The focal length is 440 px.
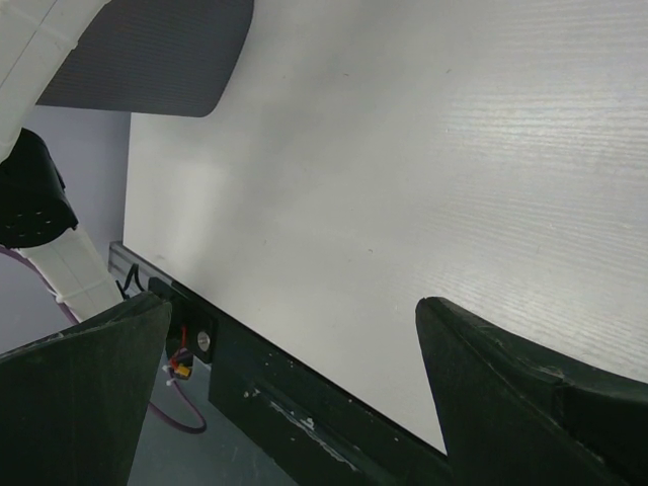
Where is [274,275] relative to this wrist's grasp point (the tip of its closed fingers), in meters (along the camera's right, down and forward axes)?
(-0.046, 0.020, 0.356)

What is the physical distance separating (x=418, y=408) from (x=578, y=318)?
0.15m

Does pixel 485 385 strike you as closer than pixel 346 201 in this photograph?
Yes

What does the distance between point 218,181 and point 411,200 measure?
0.984ft

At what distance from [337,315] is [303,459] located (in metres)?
0.18

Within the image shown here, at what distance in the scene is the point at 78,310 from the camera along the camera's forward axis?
0.48 m

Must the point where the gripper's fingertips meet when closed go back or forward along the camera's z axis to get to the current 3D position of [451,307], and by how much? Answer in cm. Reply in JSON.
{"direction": "back", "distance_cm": 2.5}

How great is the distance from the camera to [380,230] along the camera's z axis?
15.76 inches

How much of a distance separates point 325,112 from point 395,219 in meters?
0.14

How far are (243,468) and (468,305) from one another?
398 mm

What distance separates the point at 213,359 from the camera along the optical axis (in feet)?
1.98

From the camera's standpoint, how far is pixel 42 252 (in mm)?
391

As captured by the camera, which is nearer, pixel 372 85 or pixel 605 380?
pixel 605 380

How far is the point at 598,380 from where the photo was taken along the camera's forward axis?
0.07 meters

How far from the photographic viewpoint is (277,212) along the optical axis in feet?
1.63

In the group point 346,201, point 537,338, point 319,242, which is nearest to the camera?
point 537,338

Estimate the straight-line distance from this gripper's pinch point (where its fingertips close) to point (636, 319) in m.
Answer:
0.24

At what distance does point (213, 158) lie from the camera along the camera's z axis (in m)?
0.58

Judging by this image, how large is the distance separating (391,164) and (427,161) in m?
0.04

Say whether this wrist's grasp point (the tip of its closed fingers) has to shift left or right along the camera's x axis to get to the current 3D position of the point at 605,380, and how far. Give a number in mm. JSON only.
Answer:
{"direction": "right", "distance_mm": 59}

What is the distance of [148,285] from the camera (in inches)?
28.99

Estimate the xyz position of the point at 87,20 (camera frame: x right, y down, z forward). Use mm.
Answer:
(-157, -148, 278)

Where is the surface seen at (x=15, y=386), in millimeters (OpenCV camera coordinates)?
(-50, 23, 67)

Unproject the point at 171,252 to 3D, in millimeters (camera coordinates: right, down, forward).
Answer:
(-242, 15, 681)

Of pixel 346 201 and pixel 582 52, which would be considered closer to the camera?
pixel 582 52

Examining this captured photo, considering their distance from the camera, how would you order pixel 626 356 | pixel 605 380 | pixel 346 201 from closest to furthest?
1. pixel 605 380
2. pixel 626 356
3. pixel 346 201

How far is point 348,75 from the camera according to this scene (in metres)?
0.42
